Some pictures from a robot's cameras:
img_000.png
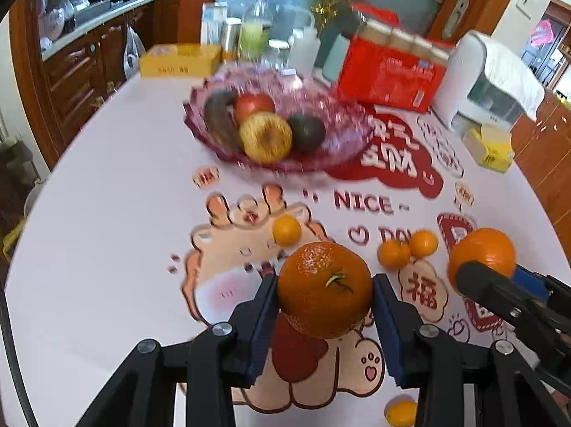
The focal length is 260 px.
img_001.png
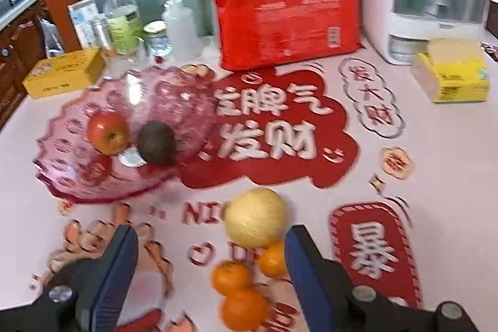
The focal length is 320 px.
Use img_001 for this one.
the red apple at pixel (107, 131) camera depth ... 44.4cm
